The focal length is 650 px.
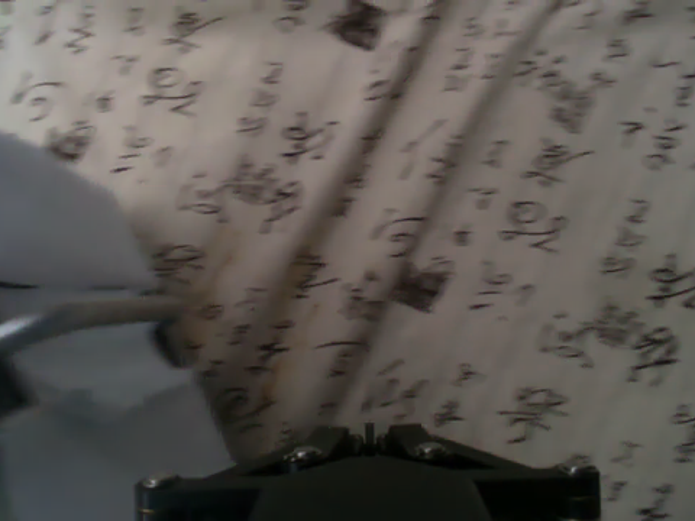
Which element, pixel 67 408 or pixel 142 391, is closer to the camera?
pixel 67 408

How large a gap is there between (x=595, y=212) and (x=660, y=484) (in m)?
0.194

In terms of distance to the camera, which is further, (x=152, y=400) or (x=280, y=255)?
(x=280, y=255)

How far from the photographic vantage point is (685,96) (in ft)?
1.499

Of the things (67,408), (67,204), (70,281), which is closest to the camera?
(67,408)

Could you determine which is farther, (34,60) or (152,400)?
(34,60)

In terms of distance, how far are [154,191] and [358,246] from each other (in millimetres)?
156

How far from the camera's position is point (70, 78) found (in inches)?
19.57

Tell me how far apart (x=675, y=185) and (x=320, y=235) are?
255 mm

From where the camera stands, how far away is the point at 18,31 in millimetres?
502

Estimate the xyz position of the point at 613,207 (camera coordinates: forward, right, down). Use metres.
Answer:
(0.458, 0.189, -0.038)

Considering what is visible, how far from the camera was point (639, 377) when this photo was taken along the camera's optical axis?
45.1 cm

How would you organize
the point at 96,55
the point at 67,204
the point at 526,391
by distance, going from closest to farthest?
the point at 67,204 < the point at 526,391 < the point at 96,55

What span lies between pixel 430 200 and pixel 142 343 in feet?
0.705

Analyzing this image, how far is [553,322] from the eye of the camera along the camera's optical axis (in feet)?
1.505

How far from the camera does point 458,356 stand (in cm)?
46.4

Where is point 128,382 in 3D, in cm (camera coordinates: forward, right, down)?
(33.7, -11.0, 6.1)

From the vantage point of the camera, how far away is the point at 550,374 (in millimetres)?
457

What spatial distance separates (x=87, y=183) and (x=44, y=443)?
7.87 inches

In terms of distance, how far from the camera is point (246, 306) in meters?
0.473

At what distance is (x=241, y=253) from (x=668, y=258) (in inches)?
11.98

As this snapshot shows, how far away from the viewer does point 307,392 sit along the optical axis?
1.531 feet

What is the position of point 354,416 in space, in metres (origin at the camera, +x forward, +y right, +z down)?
(0.467, 0.005, 0.111)
